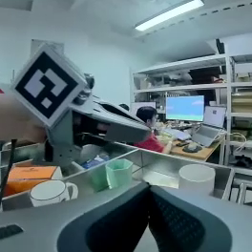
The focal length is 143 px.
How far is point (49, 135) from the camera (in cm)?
14.4
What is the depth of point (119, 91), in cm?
296.0
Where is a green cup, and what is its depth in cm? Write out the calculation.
Pixel: (118, 173)
Edges: (105, 173), (132, 173)
Size in the image = 132 - 105 = 27 px
Actual size ≈ 6.9 cm
Depth = focal length · actual size / size in the image = 143 · 6.9 / 27 = 36.5 cm
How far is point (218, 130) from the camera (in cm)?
143.4
